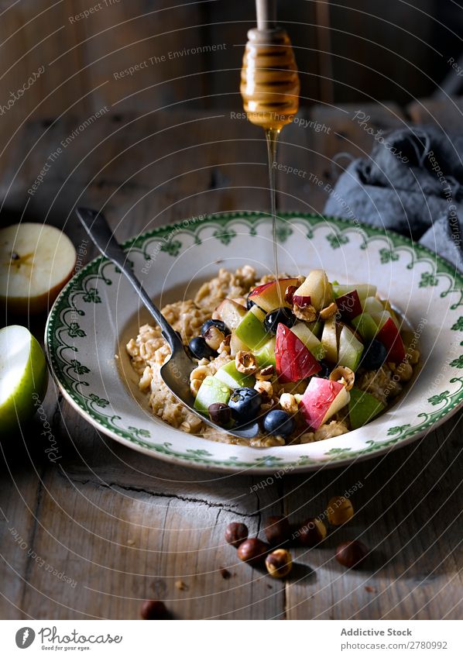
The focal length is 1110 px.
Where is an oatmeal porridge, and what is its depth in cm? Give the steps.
Location: (279, 358)
Edge pixels: (131, 363), (416, 353)
Apparent size = sqrt((416 - 131)^2 + (363 - 353)^2) = 285 px
Actual size: about 15.2 cm
Depth = focal length * actual size / apparent size = 1110 * 15.2 / 285 = 59.2 cm
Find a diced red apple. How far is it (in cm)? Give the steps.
Location: (293, 356)
Edge pixels: (278, 325), (303, 378)
Apparent size = sqrt((303 - 278)^2 + (378 - 325)^2) = 59 px
Actual size: about 3.1 cm
Depth = focal length * actual size / apparent size = 1110 * 3.1 / 59 = 58.3 cm
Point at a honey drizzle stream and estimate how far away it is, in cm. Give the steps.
Location: (272, 159)
Edge pixels: (270, 128), (281, 304)
Apparent size = sqrt((281 - 270)^2 + (304 - 128)^2) = 176 px
Actual size: about 9.1 cm
Depth = focal length * actual size / apparent size = 1110 * 9.1 / 176 = 57.4 cm
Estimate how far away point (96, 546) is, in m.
0.533
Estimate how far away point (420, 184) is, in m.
0.753
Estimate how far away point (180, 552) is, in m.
0.530
